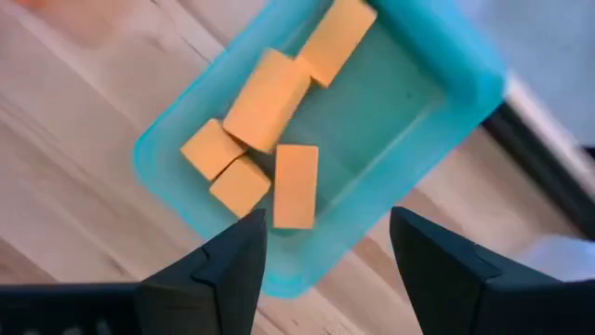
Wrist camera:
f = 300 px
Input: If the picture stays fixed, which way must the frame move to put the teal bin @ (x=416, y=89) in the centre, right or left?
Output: right
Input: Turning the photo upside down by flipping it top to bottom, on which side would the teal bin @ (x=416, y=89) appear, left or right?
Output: right
